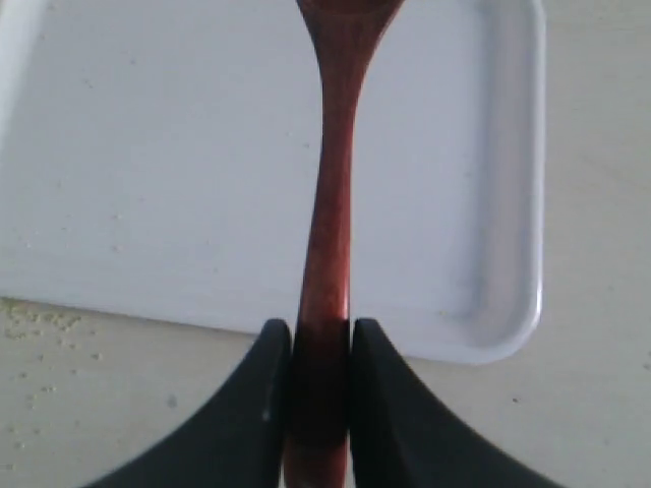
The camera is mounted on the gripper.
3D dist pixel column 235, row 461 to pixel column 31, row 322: 18.6 centimeters.
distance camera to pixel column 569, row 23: 26.5 centimeters.
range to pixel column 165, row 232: 22.4 centimeters.
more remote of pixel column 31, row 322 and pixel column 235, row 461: Pixel column 31, row 322.
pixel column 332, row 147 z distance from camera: 11.2 centimeters.
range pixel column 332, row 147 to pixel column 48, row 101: 18.5 centimeters.
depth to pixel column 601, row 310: 22.7 centimeters.
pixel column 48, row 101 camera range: 23.7 centimeters.
